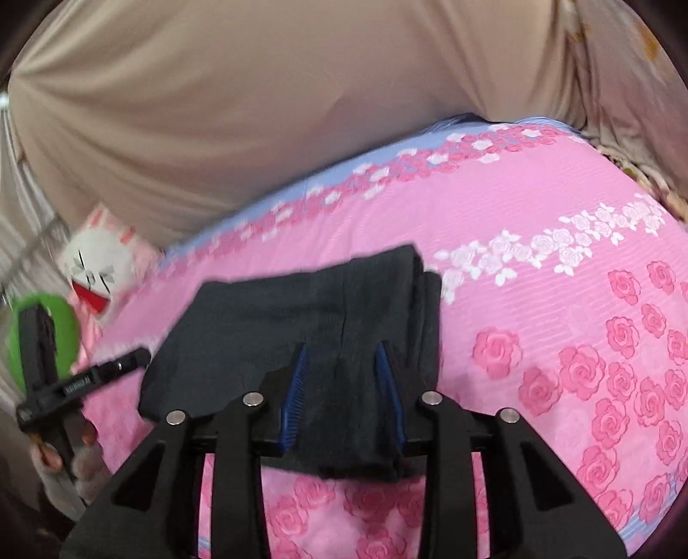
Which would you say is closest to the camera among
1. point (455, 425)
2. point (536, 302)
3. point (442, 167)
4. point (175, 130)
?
point (455, 425)

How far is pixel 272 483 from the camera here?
5.64 inches

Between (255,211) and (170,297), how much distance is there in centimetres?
27.5

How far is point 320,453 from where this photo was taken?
0.449ft

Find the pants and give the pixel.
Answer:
(301, 318)

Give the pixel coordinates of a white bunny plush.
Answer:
[99,271]

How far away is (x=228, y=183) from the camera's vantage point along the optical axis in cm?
55.0

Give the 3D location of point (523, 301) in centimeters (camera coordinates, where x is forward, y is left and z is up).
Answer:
(16.6, -13.7, -1.6)

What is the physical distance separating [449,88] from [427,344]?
47.8 cm

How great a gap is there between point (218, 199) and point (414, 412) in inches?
26.74

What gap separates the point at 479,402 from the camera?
13.4 centimetres

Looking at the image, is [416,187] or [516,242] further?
[416,187]

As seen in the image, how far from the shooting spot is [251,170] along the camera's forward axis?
1.693 feet

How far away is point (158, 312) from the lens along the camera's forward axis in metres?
0.45

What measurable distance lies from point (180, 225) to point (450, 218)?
73.7 centimetres

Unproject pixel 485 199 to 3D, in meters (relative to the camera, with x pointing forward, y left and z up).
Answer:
(0.267, -0.167, 0.094)

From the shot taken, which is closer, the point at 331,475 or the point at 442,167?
the point at 331,475

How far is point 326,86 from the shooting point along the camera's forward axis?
366 millimetres

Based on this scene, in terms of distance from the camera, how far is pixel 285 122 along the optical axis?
1.373ft
